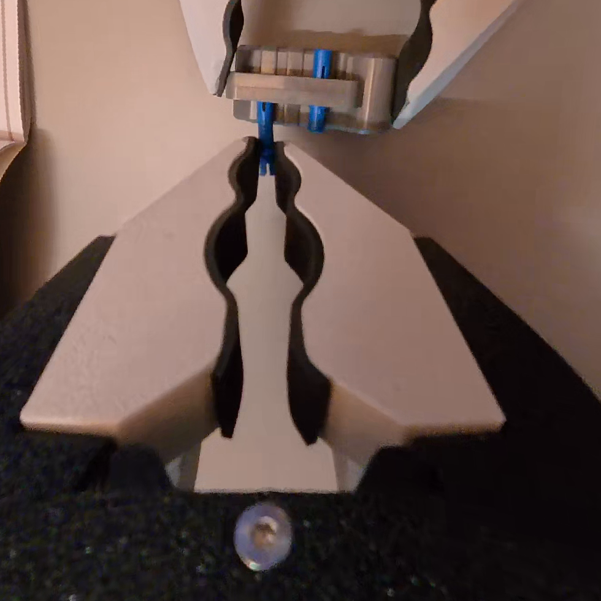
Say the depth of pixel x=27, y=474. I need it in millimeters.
Approx. 63 mm.

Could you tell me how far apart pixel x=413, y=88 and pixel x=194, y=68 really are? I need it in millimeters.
Approx. 83 mm.

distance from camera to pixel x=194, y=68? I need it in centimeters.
Approx. 16.5 cm.

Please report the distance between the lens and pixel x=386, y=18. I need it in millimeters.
Approx. 155 mm.

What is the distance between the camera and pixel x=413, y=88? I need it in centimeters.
Approx. 12.9 cm.

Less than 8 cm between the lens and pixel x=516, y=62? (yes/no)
No.

